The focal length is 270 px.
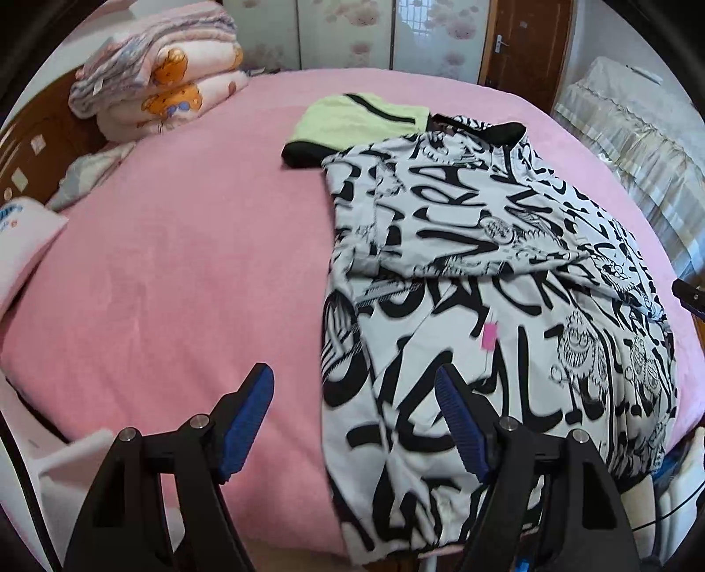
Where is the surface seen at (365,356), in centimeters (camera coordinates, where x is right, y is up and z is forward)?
(1.2, -4.7, 22.2)

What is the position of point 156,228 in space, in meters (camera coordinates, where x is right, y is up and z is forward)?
(-0.332, 0.121, 0.368)

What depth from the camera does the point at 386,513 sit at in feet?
0.54

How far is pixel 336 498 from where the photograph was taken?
17.8cm

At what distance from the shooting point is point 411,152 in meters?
0.42

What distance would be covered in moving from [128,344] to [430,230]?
0.40m

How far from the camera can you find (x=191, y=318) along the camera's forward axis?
0.27 m

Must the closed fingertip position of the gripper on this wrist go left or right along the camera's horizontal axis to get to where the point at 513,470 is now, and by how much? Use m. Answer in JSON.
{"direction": "right", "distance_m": 0.042}

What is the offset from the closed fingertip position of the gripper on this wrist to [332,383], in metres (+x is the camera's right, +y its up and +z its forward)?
(-0.015, -0.034, 0.085)

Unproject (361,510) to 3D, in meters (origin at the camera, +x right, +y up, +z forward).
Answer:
(0.007, -0.165, 0.168)

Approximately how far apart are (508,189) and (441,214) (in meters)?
0.16

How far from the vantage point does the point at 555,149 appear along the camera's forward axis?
0.62 meters

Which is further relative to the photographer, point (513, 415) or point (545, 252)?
point (545, 252)

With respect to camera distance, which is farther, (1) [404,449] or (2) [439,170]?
(2) [439,170]

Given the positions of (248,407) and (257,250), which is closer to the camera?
(248,407)

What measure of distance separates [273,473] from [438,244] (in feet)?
0.97

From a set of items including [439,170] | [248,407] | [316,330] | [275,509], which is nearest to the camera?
[248,407]

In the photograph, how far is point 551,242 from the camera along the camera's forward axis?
0.31 m

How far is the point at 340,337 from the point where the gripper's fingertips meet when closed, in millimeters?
101

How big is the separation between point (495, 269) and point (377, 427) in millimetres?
219

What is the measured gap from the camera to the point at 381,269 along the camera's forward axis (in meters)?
0.30

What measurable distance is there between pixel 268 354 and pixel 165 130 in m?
1.05

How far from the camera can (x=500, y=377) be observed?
21.9cm

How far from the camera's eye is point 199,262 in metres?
0.32

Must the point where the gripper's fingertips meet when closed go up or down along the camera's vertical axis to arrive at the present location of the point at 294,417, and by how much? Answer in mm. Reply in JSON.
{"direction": "down", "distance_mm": 68}

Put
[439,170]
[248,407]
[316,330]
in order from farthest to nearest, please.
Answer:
1. [439,170]
2. [316,330]
3. [248,407]

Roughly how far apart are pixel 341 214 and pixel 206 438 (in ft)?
1.01
